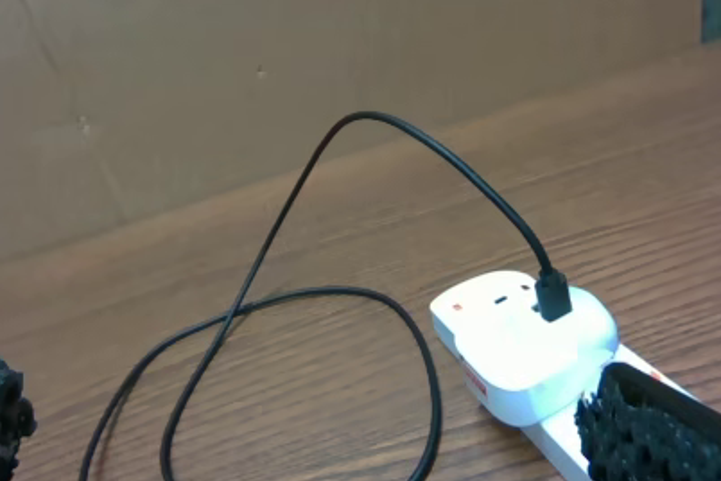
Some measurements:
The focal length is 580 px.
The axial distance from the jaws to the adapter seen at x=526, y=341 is 14.1 cm.
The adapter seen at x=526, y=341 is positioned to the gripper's right.
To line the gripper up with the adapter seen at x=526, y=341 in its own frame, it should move 9.7 cm right and 10.9 cm down.
